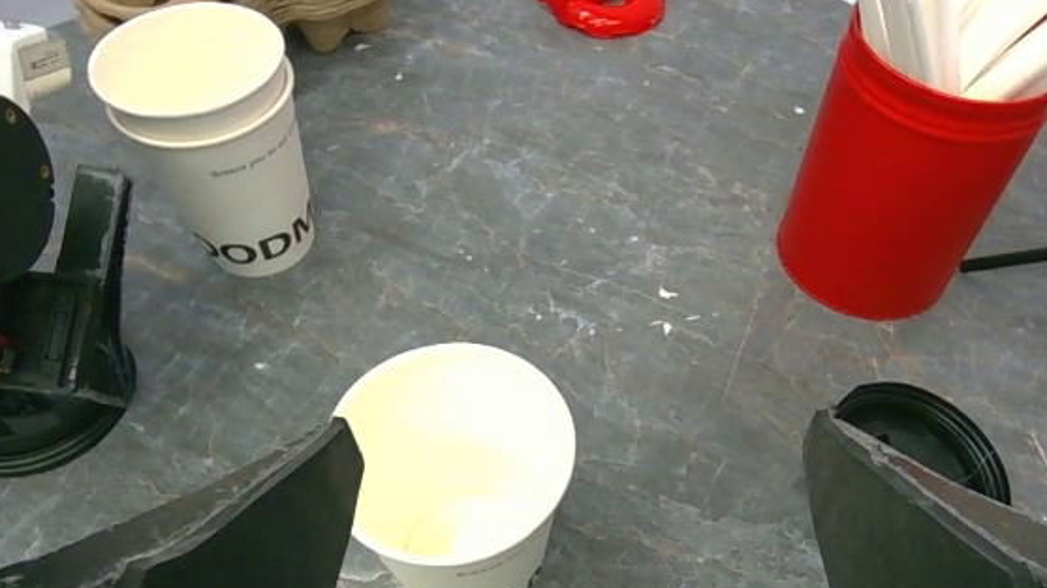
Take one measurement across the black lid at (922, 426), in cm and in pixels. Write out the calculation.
Actual size ≈ 7.9 cm
Edges: (854, 389), (1004, 471)
Apparent size = √((1004 - 854)² + (471 - 389)²) = 171 px
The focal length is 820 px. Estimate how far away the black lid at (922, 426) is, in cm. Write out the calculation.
Distance = focal length · actual size / apparent size = 820 · 7.9 / 171 = 37.9 cm
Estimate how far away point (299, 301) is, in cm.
45.9
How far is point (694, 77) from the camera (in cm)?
59.6
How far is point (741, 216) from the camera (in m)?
0.514
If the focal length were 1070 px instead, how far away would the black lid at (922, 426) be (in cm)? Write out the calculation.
Distance = focal length · actual size / apparent size = 1070 · 7.9 / 171 = 49.4 cm
